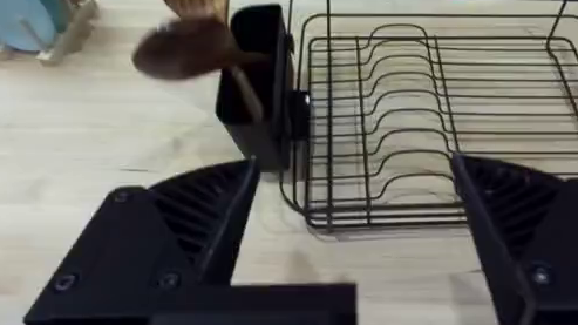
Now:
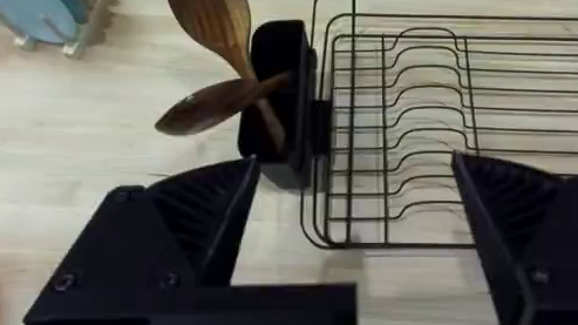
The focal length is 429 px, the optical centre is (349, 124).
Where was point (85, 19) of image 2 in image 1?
[63, 28]
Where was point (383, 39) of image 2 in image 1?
[358, 40]
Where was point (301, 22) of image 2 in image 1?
[279, 6]
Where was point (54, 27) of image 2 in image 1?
[32, 31]
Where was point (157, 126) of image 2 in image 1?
[135, 56]
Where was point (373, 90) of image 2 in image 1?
[349, 83]
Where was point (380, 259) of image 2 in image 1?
[364, 240]
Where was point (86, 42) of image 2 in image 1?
[63, 50]
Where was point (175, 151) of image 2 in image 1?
[150, 147]
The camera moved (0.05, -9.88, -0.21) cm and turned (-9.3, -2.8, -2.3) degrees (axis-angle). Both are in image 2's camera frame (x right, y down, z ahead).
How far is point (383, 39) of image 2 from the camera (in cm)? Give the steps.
Same point in image 1: (358, 40)
Lens distortion: small
With the camera's turn undone = (358, 40) rotated by (9.3, 2.8, 2.3) degrees = (385, -35)
Disparity in y = -35 - 39 = -74 px
Pixels from centre = -35 - 124 = -159 px
Depth = (focal length * move down - pixels from centre * move ahead) / disparity = (429 * (-9.88) - (-159) * (-0.21)) / (-74) = (-4238.52 - 33.39) / (-74) = -4271.91 / (-74) = 57.7 cm
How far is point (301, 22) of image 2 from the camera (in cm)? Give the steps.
Same point in image 1: (279, 6)
Lens distortion: small
With the camera's turn undone = (279, 6) rotated by (9.3, 2.8, 2.3) degrees = (303, -75)
Disparity in y = -75 - 22 = -97 px
Pixels from centre = -75 - 124 = -199 px
Depth = (focal length * move down - pixels from centre * move ahead) / disparity = (429 * (-9.88) - (-199) * (-0.21)) / (-97) = (-4238.52 - 41.79) / (-97) = -4280.31 / (-97) = 44.1 cm
